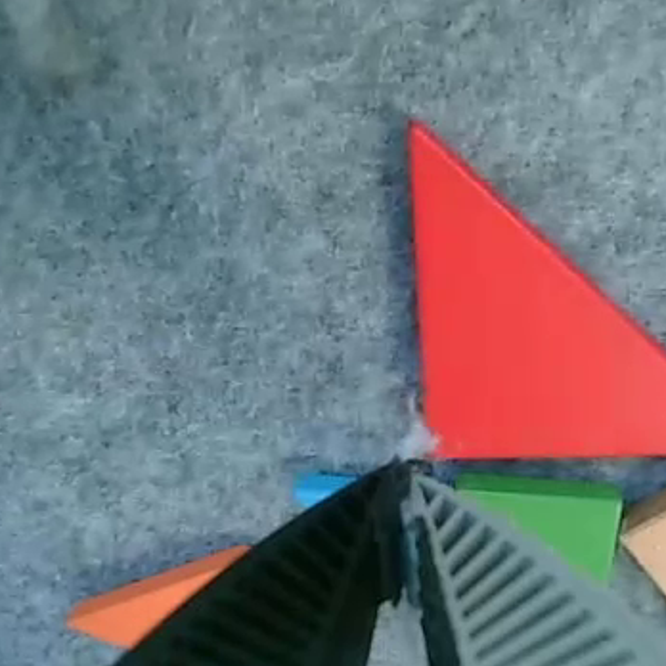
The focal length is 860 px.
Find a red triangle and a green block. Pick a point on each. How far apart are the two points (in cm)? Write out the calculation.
Red triangle: at (517, 347), depth ~ 16.5 cm
Green block: at (554, 513), depth ~ 18.0 cm
Gap in the image plane ~ 3.5 cm
Depth gap = 18.0 - 16.5 = 1.5 cm
Total distance = sqrt(gap in the image plane**2 + depth gap**2) = sqrt(3.5**2 + 1.5**2) = 3.8 cm
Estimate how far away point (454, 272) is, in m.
0.161
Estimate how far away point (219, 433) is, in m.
0.187
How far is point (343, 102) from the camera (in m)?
0.158
